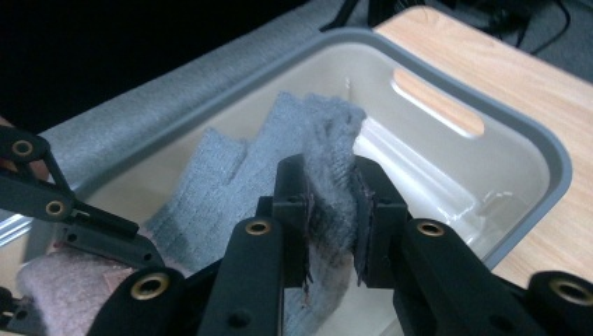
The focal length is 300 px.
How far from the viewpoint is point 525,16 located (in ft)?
3.96

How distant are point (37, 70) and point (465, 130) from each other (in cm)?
119.0

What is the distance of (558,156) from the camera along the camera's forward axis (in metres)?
0.17

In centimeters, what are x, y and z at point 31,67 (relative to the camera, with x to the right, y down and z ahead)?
(-79.9, -30.5, 91.3)

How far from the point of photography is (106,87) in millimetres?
1086

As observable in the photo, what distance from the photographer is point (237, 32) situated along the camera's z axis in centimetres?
124.4

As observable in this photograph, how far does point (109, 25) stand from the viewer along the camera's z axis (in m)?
0.95

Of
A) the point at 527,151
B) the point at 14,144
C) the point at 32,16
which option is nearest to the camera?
the point at 14,144

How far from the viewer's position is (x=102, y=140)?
1.07 meters

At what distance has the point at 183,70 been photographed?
3.992 feet

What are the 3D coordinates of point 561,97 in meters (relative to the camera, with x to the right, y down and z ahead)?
(0.258, -0.069, 0.292)

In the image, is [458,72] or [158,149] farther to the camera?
[458,72]

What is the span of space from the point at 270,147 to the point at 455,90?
0.15 metres

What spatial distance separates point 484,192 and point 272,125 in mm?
188

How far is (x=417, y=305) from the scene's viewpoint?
65 millimetres

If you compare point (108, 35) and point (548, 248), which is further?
point (108, 35)

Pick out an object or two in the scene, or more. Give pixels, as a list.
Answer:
- grey knit glove (231, 174)

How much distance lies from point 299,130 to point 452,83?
5.33 inches
